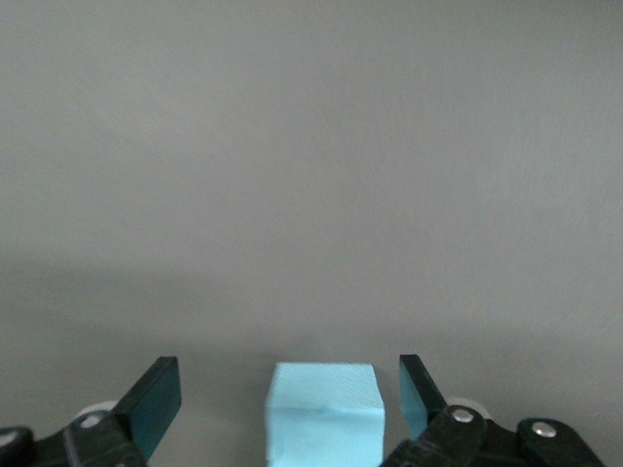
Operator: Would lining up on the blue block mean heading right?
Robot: Yep
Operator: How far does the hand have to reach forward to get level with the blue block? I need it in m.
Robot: That'd be 0.017m.
